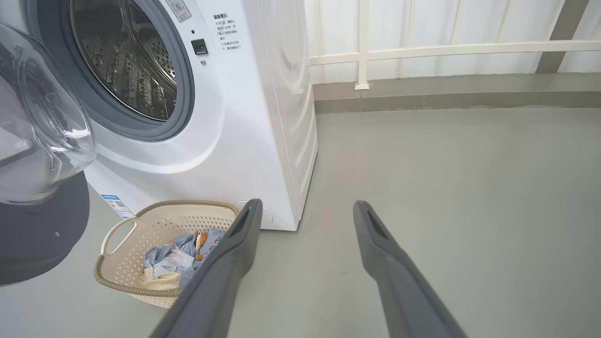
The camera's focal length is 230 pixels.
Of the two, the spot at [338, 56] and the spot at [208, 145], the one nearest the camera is the spot at [208, 145].
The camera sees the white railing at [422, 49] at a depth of 98.7 centimetres.
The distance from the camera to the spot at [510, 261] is 46.1 centimetres.
